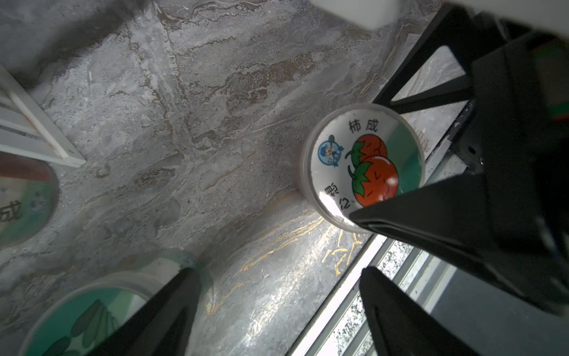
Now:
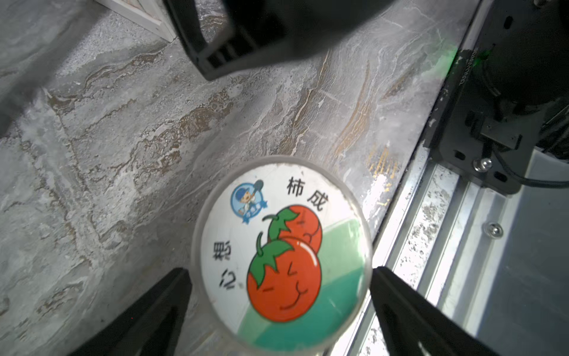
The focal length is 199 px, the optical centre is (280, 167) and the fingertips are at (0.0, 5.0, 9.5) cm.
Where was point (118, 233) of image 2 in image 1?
[209, 139]
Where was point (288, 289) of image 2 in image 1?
[381, 187]
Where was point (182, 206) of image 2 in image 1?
[264, 133]
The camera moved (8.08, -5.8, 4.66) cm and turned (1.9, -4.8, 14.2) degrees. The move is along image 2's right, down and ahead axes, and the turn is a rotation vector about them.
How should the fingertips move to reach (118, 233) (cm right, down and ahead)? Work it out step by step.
In image 1: (209, 139)
Lens distortion: small
Without the rotation = (209, 139) rotated by (-1.9, 4.8, -14.2) degrees = (224, 162)
Disparity in x = 224 - 118 = 106 px
Pixels from centre = 224 - 280 = -56 px
Depth = (focal length × move right - pixels from centre × move ahead) / disparity = (199 × 8.08 - (-56) × 4.66) / 106 = (1607.92 - (-260.96)) / 106 = 1868.88 / 106 = 17.6 cm
Right of the camera ≈ -14.3 cm
Down from the camera ≈ 5.5 cm
Offset = (right, down, depth) - fingertips = (-14.3, 5.5, 17.6) - (0.0, 5.0, 9.5) = (-14.3, 0.5, 8.1) cm
Would closing now pinch that exact spot? no
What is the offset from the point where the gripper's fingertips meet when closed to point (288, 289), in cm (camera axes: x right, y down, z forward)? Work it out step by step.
In image 1: (381, 187)
Lens distortion: small
Without the rotation = (381, 187) rotated by (-1.9, 4.8, -14.2) degrees = (406, 166)
Disparity in y = 166 - 289 = -123 px
Pixels from centre = 166 - 167 = -1 px
Depth = (focal length × move down - pixels from centre × move ahead) / disparity = (199 × (-5.8) - (-1) × 4.66) / (-123) = (-1154.2 - (-4.66)) / (-123) = -1149.54 / (-123) = 9.3 cm
Right of the camera ≈ 0.4 cm
Down from the camera ≈ 5.4 cm
Offset = (right, down, depth) - fingertips = (0.4, 5.4, 9.3) - (0.0, 5.0, 9.5) = (0.4, 0.4, -0.2) cm
Would closing now pinch that exact spot? yes
